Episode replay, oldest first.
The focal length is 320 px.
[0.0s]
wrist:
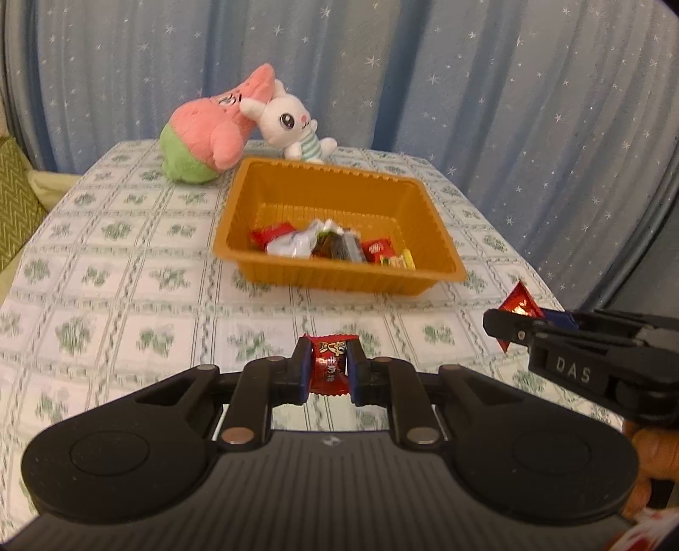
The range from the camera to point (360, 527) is 37 millimetres.
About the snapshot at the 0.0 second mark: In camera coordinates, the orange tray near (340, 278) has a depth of 335 millimetres.
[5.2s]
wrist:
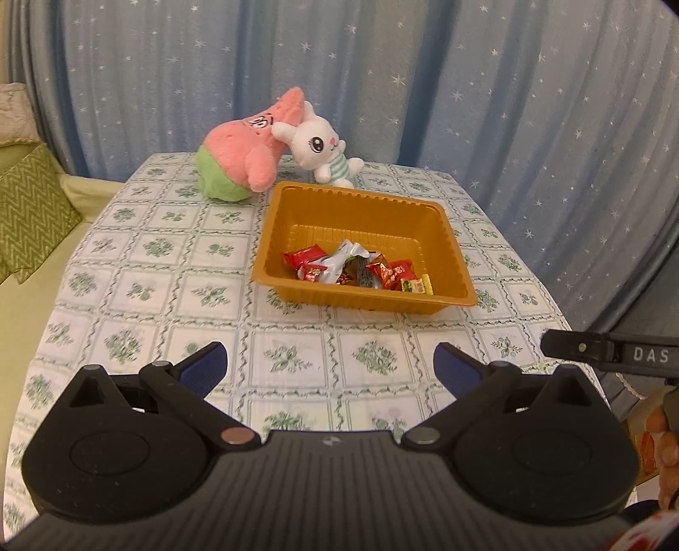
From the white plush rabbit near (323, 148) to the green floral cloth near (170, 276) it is 327 millimetres.
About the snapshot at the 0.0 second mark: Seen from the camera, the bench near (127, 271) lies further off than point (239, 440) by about 259 millimetres.
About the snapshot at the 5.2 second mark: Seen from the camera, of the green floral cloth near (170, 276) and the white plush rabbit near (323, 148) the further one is the white plush rabbit.
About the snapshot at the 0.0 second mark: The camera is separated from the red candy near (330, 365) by 132 millimetres.
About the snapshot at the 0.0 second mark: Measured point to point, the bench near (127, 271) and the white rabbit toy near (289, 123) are 332 millimetres apart.
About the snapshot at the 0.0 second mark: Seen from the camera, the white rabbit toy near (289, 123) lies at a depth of 473 millimetres.
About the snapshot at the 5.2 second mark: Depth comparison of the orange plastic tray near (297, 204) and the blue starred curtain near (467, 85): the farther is the blue starred curtain.
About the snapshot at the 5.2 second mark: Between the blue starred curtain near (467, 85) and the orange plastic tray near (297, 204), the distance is 566 millimetres.
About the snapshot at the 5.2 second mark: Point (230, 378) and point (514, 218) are 935 millimetres apart.
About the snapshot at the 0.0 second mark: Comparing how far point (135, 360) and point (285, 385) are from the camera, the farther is point (135, 360).
